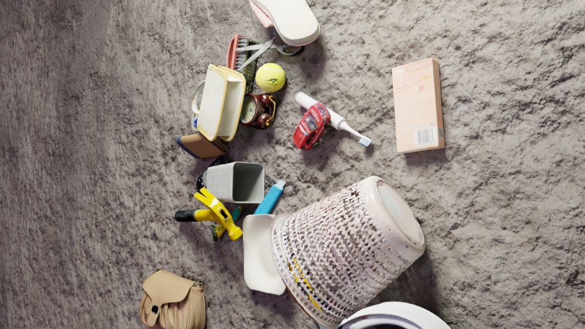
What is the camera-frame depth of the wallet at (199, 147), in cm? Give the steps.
Opposite edges: (179, 145), (227, 146)
Physical size across the view: about 12.0 cm
Apparent size = sqrt((227 - 179)^2 + (146 - 145)^2) = 48 px
Focal length: about 520 px
Depth = focal length * physical size / apparent size = 520 * 12.0 / 48 = 130.0 cm
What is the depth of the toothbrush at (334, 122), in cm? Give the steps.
Opposite edges: (295, 94), (371, 143)
Physical size across the view: about 18.1 cm
Apparent size = sqrt((371 - 295)^2 + (143 - 94)^2) = 90 px
Depth = focal length * physical size / apparent size = 520 * 18.1 / 90 = 104.6 cm
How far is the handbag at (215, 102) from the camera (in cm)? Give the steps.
Opposite edges: (212, 64), (212, 140)
Physical size across the view: about 17.9 cm
Apparent size = 140 - 64 = 76 px
Depth = focal length * physical size / apparent size = 520 * 17.9 / 76 = 122.5 cm
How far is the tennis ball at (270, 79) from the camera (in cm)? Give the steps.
Opposite edges: (255, 77), (286, 77)
Physical size across the view: about 6.9 cm
Apparent size = 286 - 255 = 31 px
Depth = focal length * physical size / apparent size = 520 * 6.9 / 31 = 115.7 cm
